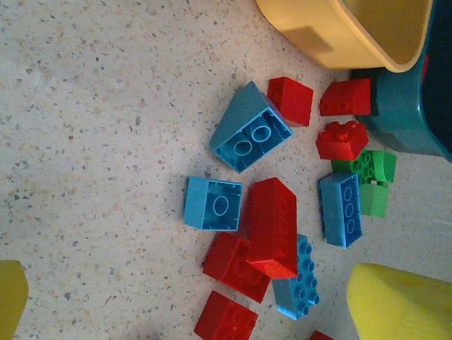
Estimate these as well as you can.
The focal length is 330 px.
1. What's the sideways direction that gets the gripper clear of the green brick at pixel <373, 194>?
Left.
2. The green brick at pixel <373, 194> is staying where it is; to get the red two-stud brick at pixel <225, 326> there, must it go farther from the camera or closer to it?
Farther.
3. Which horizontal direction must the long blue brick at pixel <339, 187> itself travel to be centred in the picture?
Left.
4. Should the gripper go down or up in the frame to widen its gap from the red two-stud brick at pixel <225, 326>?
Up.
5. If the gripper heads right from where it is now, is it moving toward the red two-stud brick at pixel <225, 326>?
Yes.
